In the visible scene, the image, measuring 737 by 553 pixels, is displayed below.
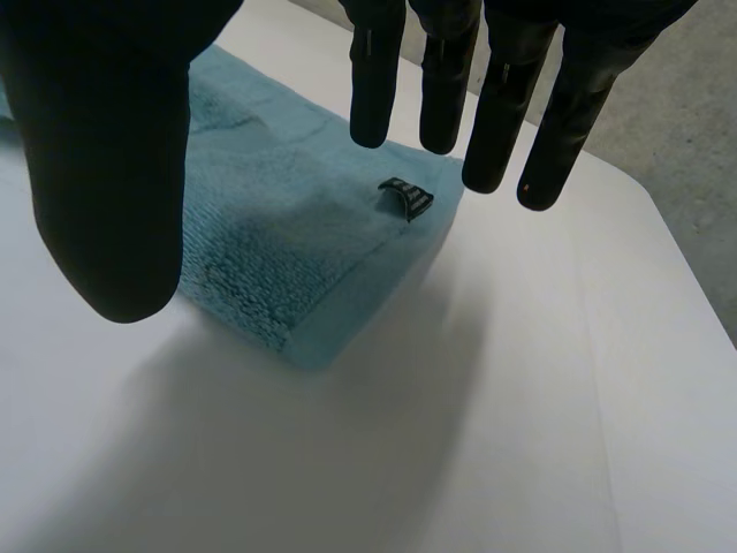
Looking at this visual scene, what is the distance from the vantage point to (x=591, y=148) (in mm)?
599

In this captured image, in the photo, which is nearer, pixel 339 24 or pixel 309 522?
pixel 309 522

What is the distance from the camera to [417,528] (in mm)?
130

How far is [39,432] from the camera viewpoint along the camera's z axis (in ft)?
0.36

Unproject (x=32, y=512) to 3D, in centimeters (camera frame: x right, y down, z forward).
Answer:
(-7.4, 5.3, 10.0)

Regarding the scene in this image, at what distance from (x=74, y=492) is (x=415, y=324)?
13.0cm

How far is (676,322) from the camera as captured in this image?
0.30 metres

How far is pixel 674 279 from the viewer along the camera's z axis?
1.202ft

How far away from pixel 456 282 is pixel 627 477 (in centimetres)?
10.9

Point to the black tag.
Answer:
(407, 195)

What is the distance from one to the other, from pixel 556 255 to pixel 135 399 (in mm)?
270

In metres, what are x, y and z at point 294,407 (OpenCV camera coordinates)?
(-0.022, 0.042, 0.142)

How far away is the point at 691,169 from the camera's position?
0.58 meters

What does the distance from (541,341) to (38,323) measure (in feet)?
0.67

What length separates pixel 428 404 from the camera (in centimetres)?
16.5

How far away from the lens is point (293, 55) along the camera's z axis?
449 mm

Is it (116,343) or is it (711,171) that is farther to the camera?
(711,171)
